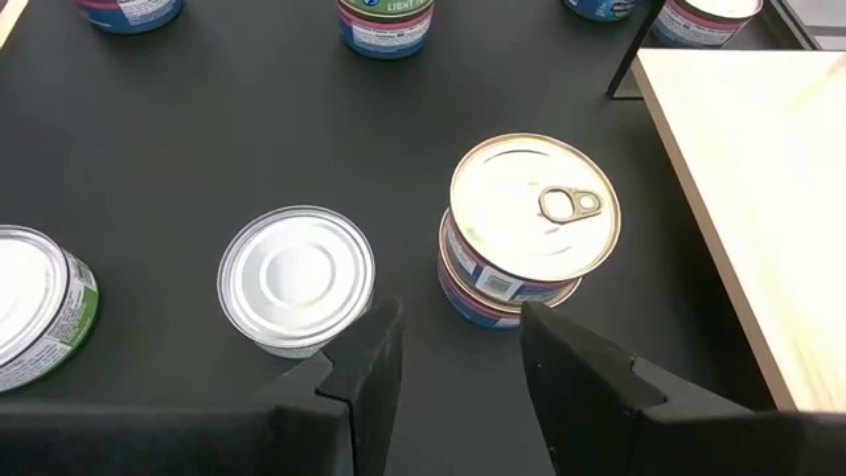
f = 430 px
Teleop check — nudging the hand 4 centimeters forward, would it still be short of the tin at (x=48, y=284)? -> Yes
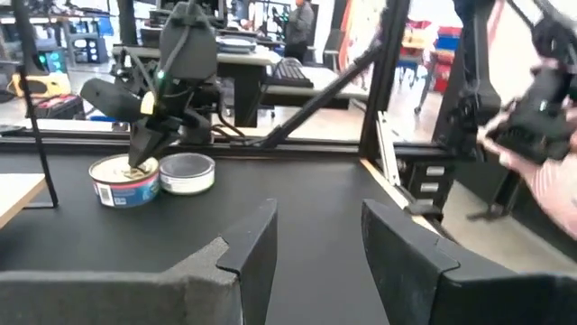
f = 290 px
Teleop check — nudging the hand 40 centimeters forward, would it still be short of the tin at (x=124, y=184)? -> No
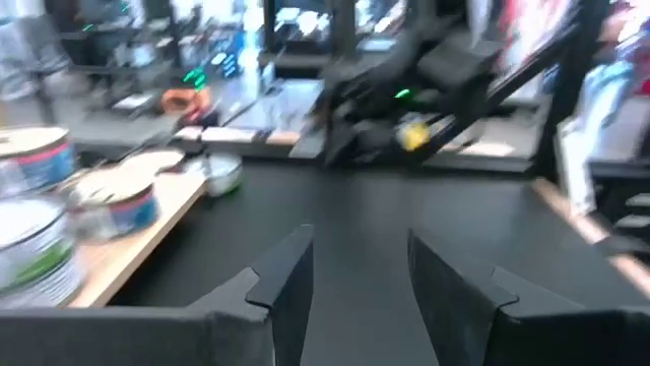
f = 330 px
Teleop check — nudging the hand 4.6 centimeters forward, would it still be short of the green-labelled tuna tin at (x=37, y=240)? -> Yes
